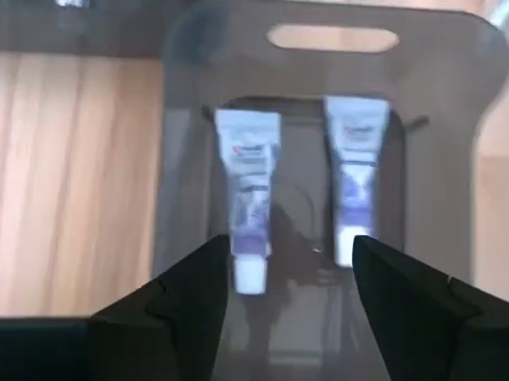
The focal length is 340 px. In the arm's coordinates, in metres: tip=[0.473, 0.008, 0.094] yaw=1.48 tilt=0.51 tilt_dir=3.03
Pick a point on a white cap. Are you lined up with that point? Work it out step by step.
White cap: pixel (249, 264)
Spot straight below the gripper: (279, 252)
Error right in the image ~ -0.017 m
Error up in the image ~ -0.006 m
Image right, in the arm's axes = (cos(yaw), sin(yaw)) = (cos(1.48), sin(1.48)) = (0.091, 0.996)
Image up, in the arm's axes = (-sin(yaw), cos(yaw)) = (-0.996, 0.091)
Move = error right * image right + error up * image up = -0.017 * (0.091, 0.996) + (-0.006) * (-0.996, 0.091) = (0.004, -0.017) m
Target = tip + move = (0.473, 0.008) + (0.004, -0.017) = (0.477, -0.009) m
Distance to move = sqrt(0.004**2 + (-0.017)**2) = 0.017 m
Lined up (within 0.02 m)? 0.017 < 0.02, so yes
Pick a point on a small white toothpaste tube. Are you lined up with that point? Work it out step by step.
Small white toothpaste tube: pixel (249, 128)
Spot straight below the gripper: (279, 252)
Error right in the image ~ -0.017 m
Error up in the image ~ 0.068 m
Image right, in the arm's axes = (cos(yaw), sin(yaw)) = (cos(1.48), sin(1.48)) = (0.091, 0.996)
Image up, in the arm's axes = (-sin(yaw), cos(yaw)) = (-0.996, 0.091)
Move = error right * image right + error up * image up = -0.017 * (0.091, 0.996) + 0.068 * (-0.996, 0.091) = (-0.069, -0.011) m
Target = tip + move = (0.473, 0.008) + (-0.069, -0.011) = (0.404, -0.003) m
Distance to move = sqrt((-0.069)**2 + (-0.011)**2) = 0.070 m
Lined up (within 0.02 m)? 0.070 >= 0.02, so no
